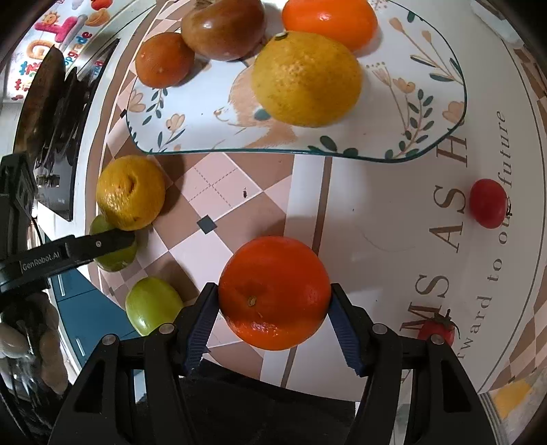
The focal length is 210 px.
Prompt: what is distance of the plate at column 413, row 101 to the camera
Measure in millimeters.
Response: 92

Prompt: Report the depth value at the green apple at column 152, row 303. Measure in millimeters.
Response: 139

Prompt: Can I get the width of the orange at column 274, row 284, in millimeters?
Response: 57

Prompt: How much is the distance from the orange at column 274, row 284 to the green apple at column 152, row 303, in millimeters?
Response: 109

